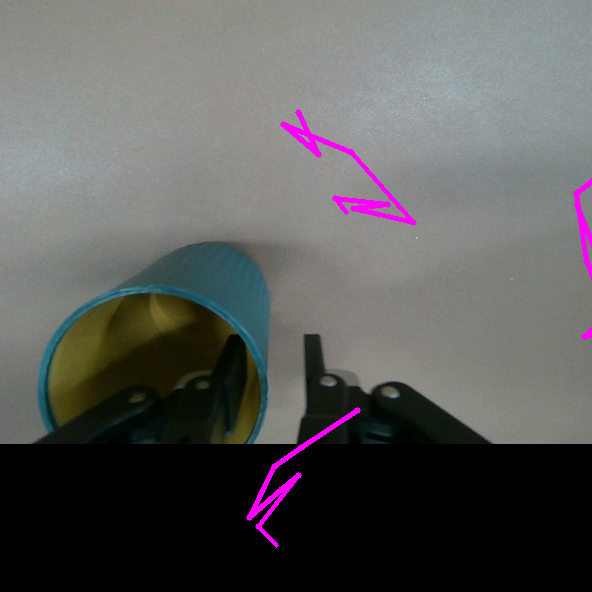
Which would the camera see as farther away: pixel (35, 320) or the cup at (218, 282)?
pixel (35, 320)
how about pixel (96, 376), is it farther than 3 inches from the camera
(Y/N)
Y
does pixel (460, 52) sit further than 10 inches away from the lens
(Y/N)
N
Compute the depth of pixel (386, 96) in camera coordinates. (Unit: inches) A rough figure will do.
8 inches
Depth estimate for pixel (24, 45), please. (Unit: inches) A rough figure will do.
8 inches
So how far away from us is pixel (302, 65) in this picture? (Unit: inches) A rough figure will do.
8 inches
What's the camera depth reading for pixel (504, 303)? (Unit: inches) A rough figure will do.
9 inches
